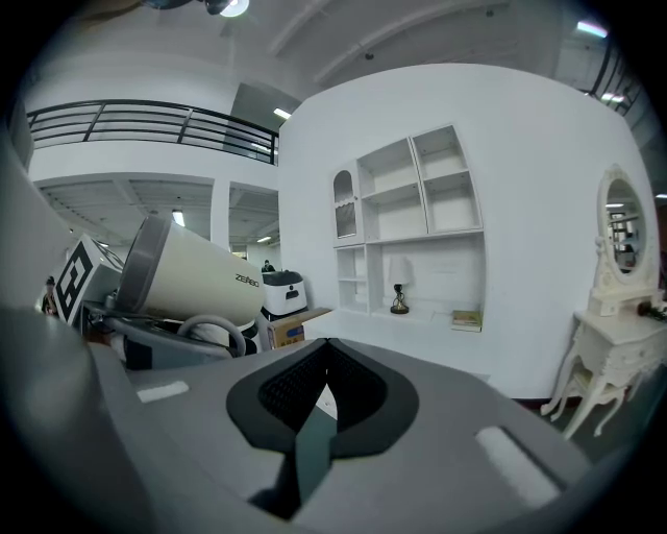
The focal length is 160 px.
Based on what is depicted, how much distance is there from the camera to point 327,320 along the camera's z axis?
102.5cm

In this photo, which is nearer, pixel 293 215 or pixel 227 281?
pixel 227 281

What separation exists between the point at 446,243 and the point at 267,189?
249.3 cm

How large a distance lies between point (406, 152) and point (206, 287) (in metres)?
1.316

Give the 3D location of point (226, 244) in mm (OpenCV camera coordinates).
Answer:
(-1370, -255, 1819)

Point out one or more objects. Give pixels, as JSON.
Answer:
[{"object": "cord", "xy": [216, 319]}]

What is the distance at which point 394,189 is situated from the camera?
89.3 cm

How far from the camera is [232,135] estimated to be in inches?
80.36

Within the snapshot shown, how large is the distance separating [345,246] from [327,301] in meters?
0.785

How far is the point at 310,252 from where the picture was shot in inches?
73.33

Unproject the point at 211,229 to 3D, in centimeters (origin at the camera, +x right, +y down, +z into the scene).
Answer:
(-153.7, -43.4, 169.3)

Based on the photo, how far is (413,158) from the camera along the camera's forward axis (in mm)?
785

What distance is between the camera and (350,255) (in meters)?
1.367

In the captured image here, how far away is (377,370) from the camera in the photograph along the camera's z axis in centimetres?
6.7

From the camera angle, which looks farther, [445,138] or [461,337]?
[445,138]

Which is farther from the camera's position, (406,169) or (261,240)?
(261,240)

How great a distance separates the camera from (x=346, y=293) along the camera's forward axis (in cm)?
130.4

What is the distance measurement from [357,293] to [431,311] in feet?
2.057
